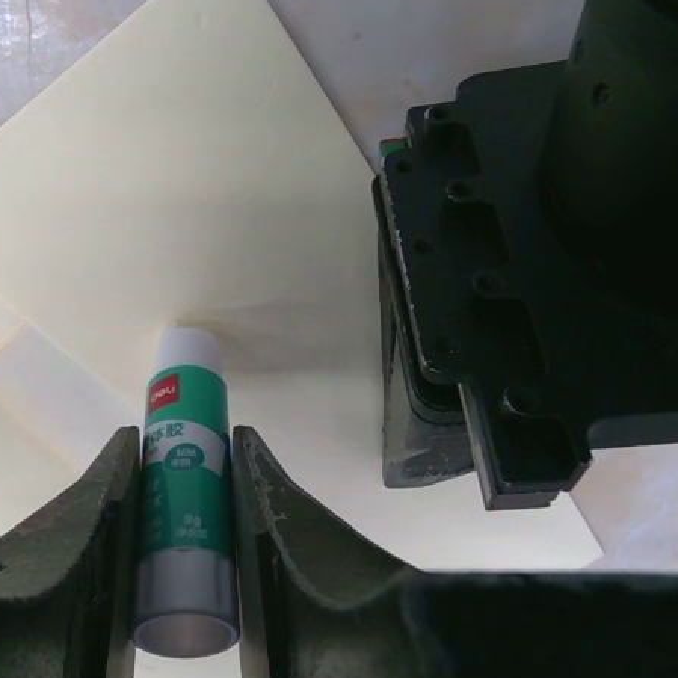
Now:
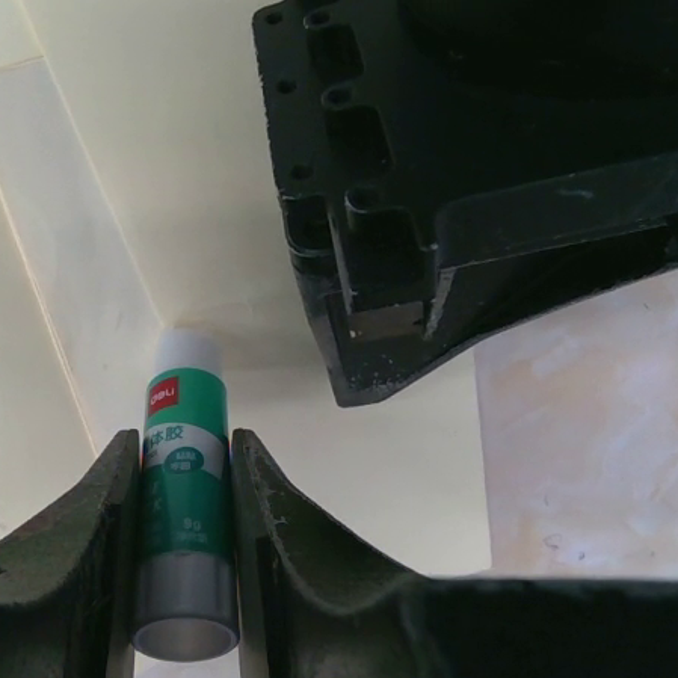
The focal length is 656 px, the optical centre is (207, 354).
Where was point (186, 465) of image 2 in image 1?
moved
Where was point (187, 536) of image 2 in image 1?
moved
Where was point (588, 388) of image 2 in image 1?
[614, 485]
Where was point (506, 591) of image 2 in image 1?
on the gripper
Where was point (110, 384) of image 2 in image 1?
hidden
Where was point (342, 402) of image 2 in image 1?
[395, 487]
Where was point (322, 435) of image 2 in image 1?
[367, 507]
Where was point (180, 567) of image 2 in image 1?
moved
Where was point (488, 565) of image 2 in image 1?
hidden
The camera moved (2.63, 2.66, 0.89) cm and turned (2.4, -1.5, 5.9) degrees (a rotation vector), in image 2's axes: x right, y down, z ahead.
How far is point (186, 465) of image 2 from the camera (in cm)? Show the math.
Match in image 1: it moved, so can't triangulate
Estimated depth ~ 13.2 cm
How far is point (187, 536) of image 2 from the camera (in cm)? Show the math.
Match in image 1: it moved, so can't triangulate
Estimated depth ~ 12.1 cm
